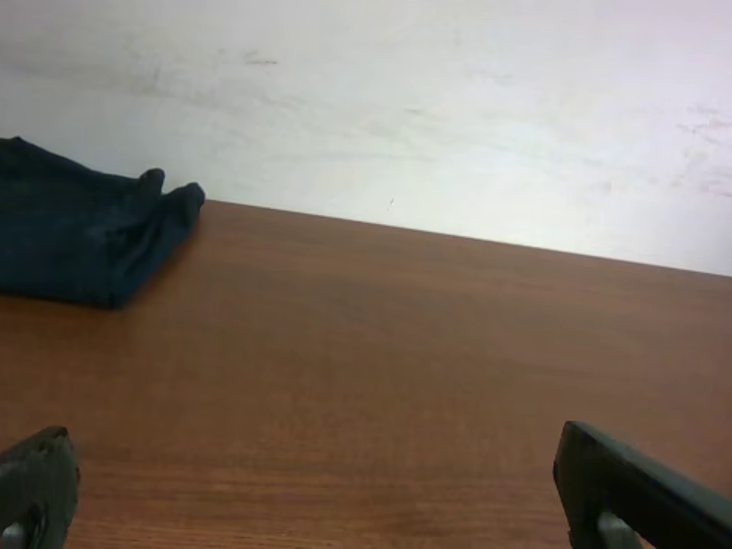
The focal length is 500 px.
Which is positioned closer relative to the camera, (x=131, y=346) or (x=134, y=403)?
(x=134, y=403)

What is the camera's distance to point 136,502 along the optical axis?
24.8 cm

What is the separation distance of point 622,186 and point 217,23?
1.756 feet

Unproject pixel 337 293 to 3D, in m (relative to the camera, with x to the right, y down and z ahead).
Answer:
(-0.028, 0.018, 0.477)

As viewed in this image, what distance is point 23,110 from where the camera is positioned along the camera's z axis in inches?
20.84

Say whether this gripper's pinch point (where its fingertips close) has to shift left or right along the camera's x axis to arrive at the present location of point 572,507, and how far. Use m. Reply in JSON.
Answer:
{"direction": "right", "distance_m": 0.047}

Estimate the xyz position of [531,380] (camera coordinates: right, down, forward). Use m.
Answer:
(0.137, 0.089, 0.427)

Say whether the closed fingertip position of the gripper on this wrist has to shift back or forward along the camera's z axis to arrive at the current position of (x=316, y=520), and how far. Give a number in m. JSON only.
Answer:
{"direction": "forward", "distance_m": 0.172}

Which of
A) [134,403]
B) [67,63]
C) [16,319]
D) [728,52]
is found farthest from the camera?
[728,52]

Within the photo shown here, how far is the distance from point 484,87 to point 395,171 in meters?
0.14

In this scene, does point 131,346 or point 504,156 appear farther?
point 504,156

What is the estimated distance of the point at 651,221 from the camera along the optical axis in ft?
2.29

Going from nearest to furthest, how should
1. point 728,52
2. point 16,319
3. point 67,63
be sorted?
point 16,319 < point 67,63 < point 728,52

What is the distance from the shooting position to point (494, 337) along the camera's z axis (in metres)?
0.47

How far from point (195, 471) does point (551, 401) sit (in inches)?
10.97

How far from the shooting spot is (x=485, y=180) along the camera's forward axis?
64.1 cm

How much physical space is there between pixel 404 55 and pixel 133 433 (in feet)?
1.55

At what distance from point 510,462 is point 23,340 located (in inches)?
13.63

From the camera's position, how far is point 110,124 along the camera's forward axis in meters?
0.55

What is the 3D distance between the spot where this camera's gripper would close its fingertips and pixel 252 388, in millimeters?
261

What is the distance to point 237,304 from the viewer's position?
42.4cm

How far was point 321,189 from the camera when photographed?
24.44 inches

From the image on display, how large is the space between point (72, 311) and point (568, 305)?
19.23 inches

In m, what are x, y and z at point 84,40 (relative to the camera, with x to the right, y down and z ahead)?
(-0.303, -0.253, 0.506)

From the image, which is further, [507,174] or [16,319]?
[507,174]

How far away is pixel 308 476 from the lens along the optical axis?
0.29 meters

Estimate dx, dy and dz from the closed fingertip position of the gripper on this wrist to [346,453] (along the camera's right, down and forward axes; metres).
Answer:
(-0.003, 0.079, 0.218)
